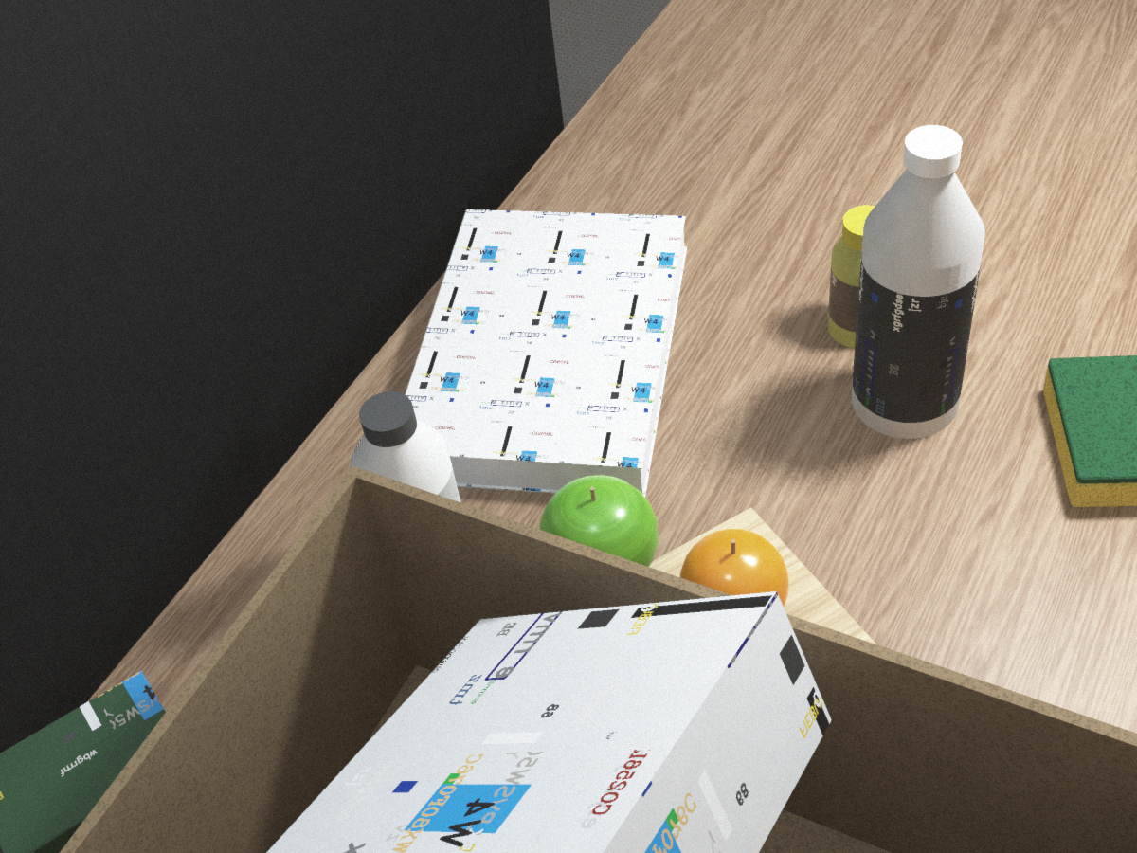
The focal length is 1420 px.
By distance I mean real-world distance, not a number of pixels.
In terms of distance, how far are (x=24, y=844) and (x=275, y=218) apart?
695 millimetres

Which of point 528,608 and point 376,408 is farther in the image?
point 376,408

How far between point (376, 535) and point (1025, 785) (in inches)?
13.02

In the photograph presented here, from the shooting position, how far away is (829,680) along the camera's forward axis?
2.052 feet

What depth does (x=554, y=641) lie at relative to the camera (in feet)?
2.018

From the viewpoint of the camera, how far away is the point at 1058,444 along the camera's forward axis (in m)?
0.874

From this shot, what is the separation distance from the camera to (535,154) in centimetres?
167.1

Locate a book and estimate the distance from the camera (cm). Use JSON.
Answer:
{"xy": [550, 347], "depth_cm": 94.2}

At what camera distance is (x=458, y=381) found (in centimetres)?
92.9

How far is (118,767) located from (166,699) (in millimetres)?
114

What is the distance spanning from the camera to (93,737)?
0.721m

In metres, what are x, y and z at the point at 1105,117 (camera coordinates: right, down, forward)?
(0.414, -0.238, 1.095)

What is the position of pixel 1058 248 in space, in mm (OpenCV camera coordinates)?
(346, -125, 1002)

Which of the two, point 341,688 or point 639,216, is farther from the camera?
point 639,216

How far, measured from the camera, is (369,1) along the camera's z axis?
129.1cm

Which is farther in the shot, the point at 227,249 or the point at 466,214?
the point at 227,249

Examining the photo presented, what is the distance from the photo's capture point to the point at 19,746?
28.42 inches

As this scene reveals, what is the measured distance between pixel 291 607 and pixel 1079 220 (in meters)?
0.651
